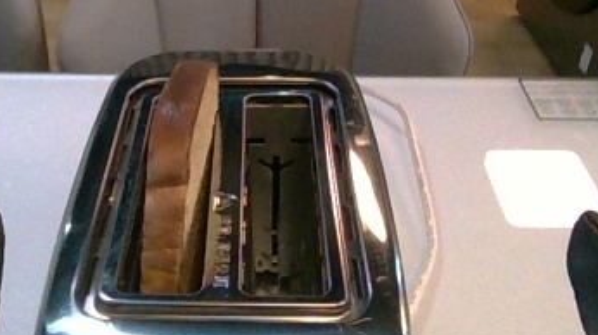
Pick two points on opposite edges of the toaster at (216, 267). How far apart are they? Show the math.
Real size ≈ 15.1 cm
Edges: (52, 267), (400, 267)
Size in the image = 400 - 52 = 348 px
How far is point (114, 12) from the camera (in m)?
0.84
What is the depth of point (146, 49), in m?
0.88
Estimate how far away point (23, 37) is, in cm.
89.3
